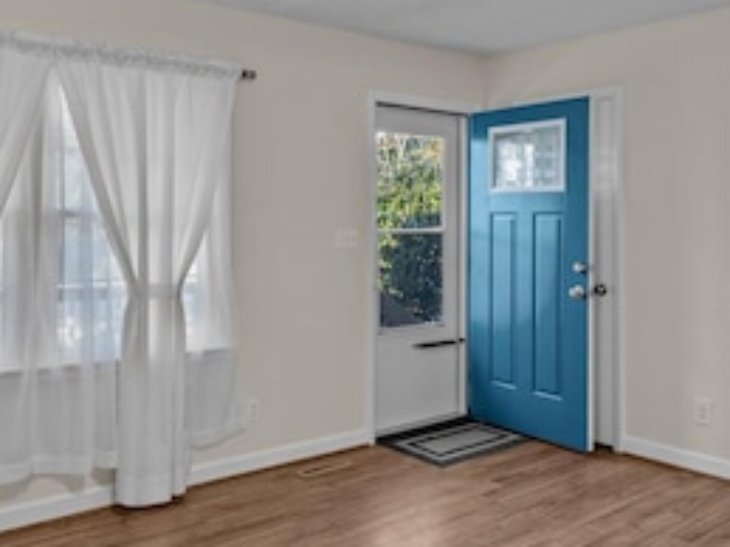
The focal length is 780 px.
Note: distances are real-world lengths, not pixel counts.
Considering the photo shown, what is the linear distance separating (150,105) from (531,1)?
189 cm

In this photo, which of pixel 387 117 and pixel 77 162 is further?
pixel 387 117

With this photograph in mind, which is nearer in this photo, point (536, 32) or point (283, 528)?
point (283, 528)

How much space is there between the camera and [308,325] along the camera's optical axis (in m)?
4.24

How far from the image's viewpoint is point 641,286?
4.43 metres

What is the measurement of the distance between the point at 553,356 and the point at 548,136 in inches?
50.5

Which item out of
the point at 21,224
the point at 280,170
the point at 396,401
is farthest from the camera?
the point at 396,401

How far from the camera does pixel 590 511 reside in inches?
145

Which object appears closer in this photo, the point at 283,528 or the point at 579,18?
the point at 283,528

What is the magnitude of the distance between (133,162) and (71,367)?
0.94m

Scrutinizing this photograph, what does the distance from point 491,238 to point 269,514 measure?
89.3 inches

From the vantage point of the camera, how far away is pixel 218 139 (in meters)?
3.65

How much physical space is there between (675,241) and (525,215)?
2.75ft

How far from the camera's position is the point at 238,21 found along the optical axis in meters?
3.82

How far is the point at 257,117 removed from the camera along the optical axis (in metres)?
3.92

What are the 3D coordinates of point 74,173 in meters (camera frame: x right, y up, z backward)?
(-1.28, 0.44, -3.26)

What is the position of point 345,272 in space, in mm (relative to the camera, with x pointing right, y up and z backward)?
(-132, 23, -4396)

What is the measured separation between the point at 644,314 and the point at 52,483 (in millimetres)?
3143

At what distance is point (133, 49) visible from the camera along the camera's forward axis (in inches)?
134

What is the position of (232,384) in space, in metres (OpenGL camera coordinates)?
(-0.68, -0.54, -3.87)

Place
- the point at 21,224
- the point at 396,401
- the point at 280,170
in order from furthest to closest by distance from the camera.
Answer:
1. the point at 396,401
2. the point at 280,170
3. the point at 21,224

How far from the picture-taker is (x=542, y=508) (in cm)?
371

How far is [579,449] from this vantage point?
457 cm
